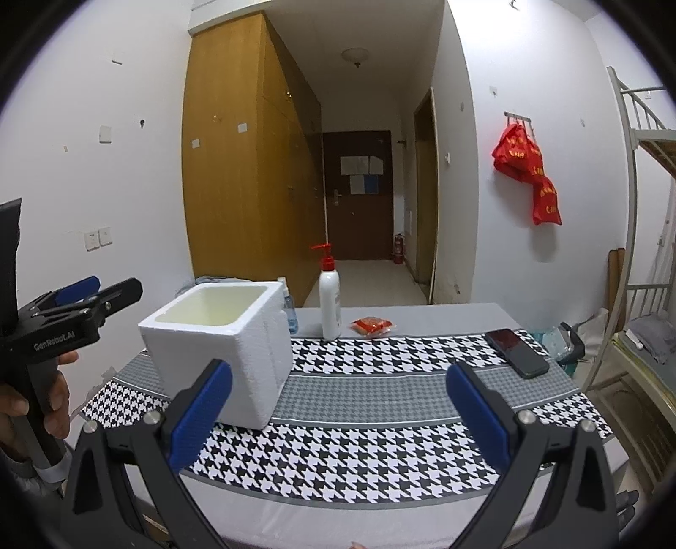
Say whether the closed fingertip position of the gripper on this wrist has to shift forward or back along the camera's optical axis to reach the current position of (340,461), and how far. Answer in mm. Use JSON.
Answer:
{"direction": "forward", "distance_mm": 137}

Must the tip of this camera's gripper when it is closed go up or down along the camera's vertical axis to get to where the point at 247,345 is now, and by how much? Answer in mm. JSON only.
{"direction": "down", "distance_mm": 31}

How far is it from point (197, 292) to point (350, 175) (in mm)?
3744

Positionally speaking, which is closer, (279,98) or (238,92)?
(238,92)

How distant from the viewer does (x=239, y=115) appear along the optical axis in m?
1.267

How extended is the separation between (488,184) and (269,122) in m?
1.458

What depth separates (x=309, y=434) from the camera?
0.311m

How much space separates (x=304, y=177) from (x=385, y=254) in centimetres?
195.4

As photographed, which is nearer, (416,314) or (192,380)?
(192,380)

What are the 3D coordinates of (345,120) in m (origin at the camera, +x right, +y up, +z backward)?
(0.104, 2.576, -3.394)

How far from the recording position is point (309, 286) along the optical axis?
2865 millimetres

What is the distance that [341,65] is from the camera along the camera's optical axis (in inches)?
81.38

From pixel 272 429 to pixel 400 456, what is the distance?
0.583ft

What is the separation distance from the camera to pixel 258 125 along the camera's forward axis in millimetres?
1310

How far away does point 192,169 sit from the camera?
4.620ft

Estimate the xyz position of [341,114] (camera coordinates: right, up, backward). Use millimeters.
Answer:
(39, 2678, -3363)

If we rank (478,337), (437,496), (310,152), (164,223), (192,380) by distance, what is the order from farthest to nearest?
(310,152), (164,223), (478,337), (192,380), (437,496)

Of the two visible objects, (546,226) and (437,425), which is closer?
(437,425)

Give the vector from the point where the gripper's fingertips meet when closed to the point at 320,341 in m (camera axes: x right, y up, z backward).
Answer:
(-0.040, -0.079, -0.412)

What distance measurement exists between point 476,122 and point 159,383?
1.709 metres

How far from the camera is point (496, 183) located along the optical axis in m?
1.174

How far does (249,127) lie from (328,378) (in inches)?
59.75

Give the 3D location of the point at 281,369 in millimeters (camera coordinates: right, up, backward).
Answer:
(-91, -131, -390)

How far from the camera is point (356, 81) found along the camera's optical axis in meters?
2.529

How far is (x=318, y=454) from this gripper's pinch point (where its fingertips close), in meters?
0.231

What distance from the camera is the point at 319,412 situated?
13.81 inches

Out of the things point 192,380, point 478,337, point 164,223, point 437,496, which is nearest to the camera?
point 437,496
